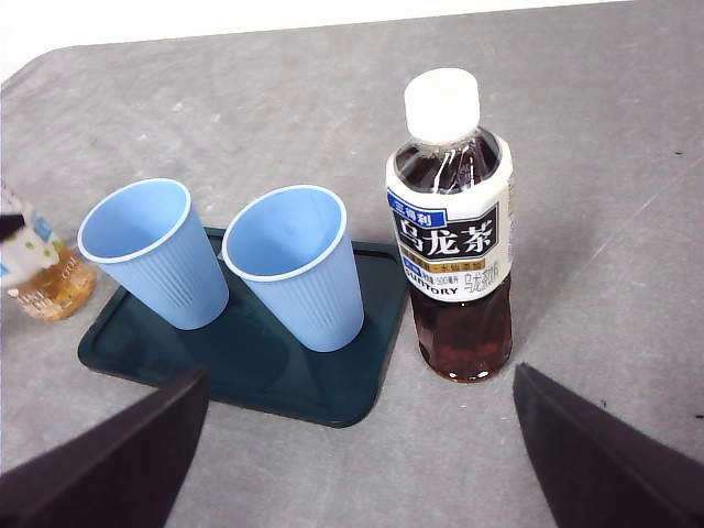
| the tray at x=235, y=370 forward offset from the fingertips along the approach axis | 22cm |
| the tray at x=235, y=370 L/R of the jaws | left |
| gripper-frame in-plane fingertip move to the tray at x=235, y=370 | left: 10cm / down: 14cm |
